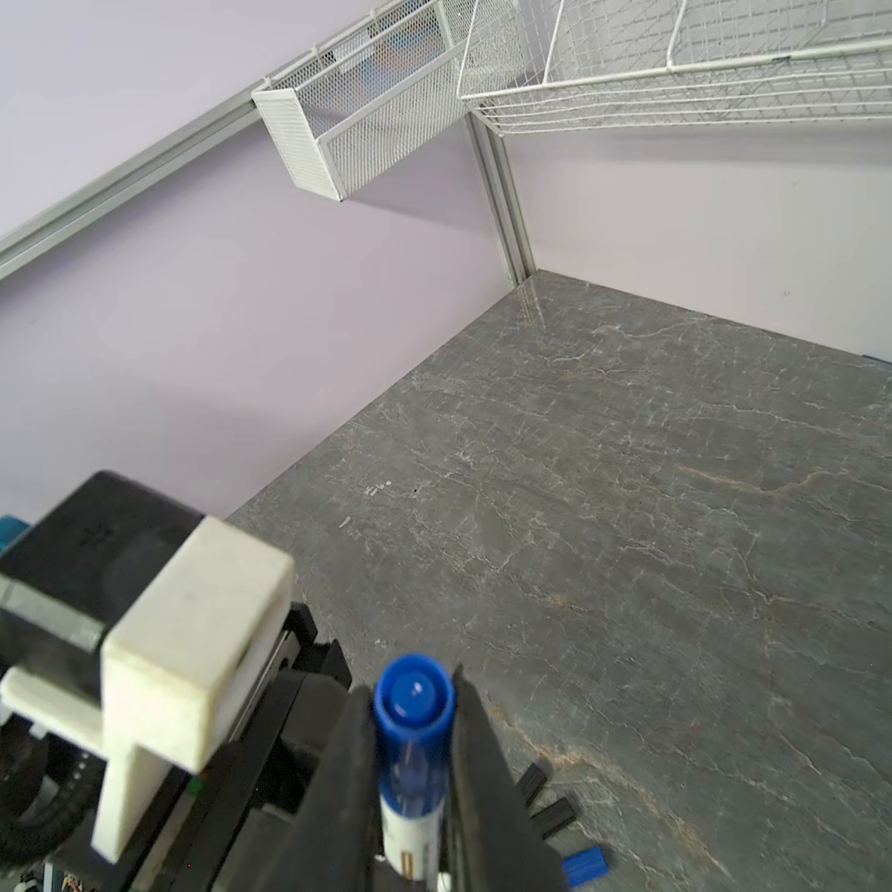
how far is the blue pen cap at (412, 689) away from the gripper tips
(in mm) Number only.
17
